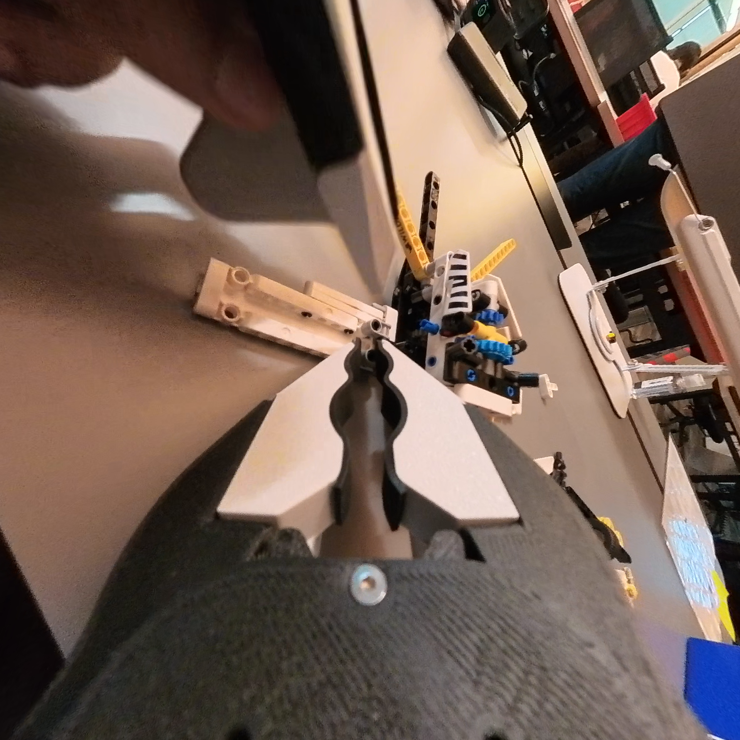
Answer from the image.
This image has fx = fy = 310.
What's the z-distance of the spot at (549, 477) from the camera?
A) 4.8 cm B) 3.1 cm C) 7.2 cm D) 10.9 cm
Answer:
C
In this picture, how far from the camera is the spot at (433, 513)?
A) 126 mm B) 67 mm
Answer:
B
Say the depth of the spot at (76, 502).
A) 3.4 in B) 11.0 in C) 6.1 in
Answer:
A
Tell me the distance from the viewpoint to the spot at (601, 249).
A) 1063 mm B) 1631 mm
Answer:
B
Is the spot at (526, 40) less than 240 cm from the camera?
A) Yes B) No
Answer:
A
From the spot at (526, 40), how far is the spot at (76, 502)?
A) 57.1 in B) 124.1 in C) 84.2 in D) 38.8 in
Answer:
C
